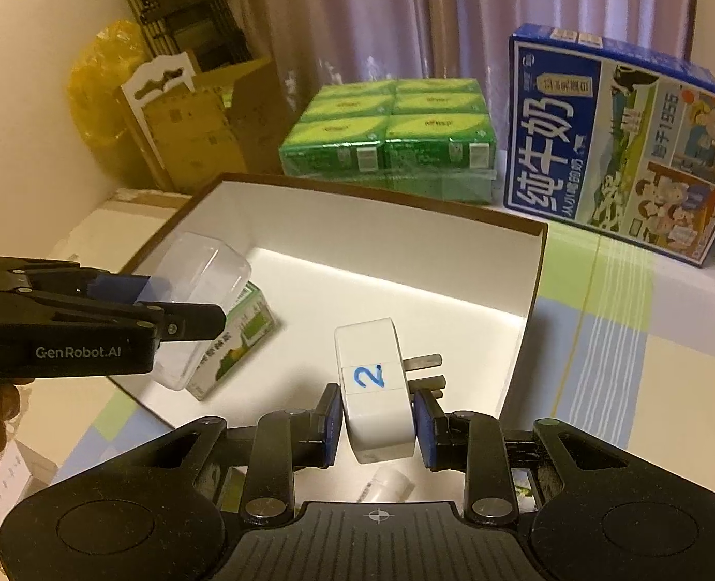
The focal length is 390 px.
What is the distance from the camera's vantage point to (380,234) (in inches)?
14.38

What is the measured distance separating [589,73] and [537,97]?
6.5 centimetres

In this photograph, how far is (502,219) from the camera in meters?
0.29

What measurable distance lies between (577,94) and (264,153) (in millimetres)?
1013

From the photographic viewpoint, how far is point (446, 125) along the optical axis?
44.2cm

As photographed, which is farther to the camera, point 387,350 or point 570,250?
point 570,250

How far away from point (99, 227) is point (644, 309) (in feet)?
5.30

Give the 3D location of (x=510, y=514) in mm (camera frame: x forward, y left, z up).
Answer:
(53, -25, -37)

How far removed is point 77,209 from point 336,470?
162.0 cm

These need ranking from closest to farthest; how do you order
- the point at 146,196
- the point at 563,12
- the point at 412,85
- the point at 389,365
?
the point at 389,365
the point at 412,85
the point at 563,12
the point at 146,196

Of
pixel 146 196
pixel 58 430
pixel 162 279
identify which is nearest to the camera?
pixel 162 279

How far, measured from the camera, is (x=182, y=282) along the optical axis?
192 millimetres

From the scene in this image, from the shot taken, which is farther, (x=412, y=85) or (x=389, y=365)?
(x=412, y=85)

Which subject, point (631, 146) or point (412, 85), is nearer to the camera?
point (631, 146)

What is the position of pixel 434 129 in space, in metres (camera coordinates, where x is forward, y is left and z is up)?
(0.437, -0.091, 0.197)

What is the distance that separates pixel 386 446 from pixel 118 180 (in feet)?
5.75

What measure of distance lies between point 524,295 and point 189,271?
277 millimetres

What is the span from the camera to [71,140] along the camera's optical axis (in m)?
1.15

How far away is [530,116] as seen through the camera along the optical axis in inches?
14.06

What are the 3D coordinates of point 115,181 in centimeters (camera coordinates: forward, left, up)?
(140.8, 106.2, 47.9)

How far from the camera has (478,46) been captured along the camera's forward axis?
3.661 feet

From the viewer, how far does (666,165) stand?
297 mm

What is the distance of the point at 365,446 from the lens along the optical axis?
12.8 cm
